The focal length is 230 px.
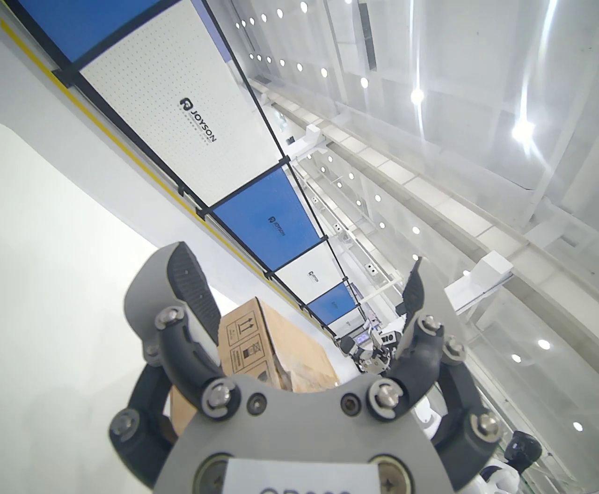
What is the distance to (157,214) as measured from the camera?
5.667 ft

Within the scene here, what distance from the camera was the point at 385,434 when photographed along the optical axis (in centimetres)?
6.7

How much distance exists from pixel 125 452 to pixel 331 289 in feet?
14.661

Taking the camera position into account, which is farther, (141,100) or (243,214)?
(243,214)

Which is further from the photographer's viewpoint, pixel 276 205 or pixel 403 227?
pixel 403 227

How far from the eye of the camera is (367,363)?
24.22 inches

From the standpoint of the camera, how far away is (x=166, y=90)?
5.576ft

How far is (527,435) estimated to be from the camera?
1276mm

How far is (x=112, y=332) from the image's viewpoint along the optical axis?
274 millimetres

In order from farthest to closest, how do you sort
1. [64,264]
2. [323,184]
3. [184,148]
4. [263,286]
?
[323,184] → [263,286] → [184,148] → [64,264]

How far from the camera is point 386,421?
69 mm

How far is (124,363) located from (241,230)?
2.661 metres

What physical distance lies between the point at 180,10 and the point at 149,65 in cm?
44.7

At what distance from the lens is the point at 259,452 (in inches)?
2.49

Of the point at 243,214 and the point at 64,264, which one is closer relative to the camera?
the point at 64,264

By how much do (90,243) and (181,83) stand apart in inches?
79.83

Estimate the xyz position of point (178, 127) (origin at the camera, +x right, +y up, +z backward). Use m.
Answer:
(-1.108, 1.040, -1.893)

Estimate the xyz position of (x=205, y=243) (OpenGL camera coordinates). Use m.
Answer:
(-1.005, 0.031, -2.239)

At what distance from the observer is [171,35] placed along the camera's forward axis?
59.24 inches

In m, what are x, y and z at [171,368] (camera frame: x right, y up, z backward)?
(-0.049, -0.045, -0.080)

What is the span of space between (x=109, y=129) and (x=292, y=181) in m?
1.743

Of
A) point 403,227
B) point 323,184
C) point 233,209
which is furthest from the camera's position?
point 323,184

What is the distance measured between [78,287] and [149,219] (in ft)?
5.273
